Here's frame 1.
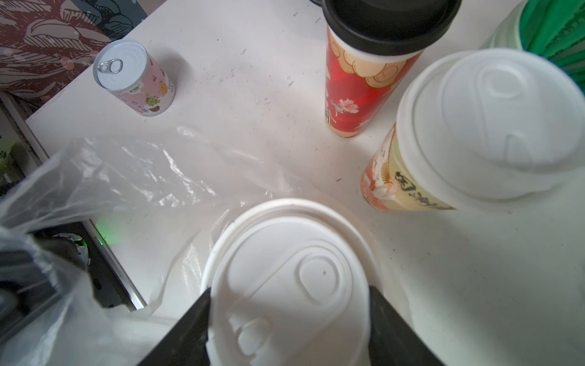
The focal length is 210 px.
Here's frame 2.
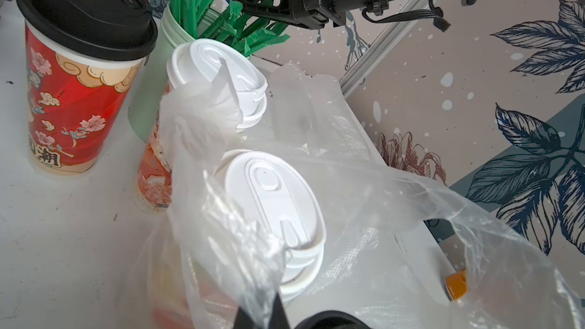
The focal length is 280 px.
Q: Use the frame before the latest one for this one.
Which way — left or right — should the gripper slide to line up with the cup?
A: right
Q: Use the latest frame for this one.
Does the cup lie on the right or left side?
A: left
